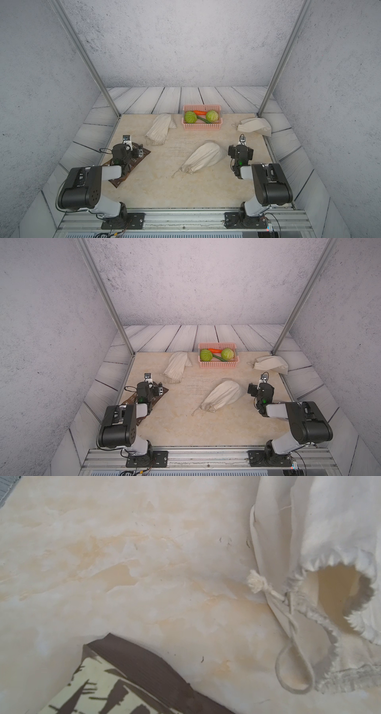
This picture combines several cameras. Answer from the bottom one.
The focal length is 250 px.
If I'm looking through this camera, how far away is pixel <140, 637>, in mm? Its depth is about 191 millimetres.
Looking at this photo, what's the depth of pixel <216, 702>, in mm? I'd say 165 millimetres.
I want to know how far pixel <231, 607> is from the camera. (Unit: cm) It's roughly 21.1 centimetres from the lens.
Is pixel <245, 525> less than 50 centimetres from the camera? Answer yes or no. yes
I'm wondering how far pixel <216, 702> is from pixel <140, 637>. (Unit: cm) That's roughly 6.9 centimetres.
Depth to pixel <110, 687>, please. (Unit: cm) Pixel <110, 687> sits about 13.7 centimetres away.
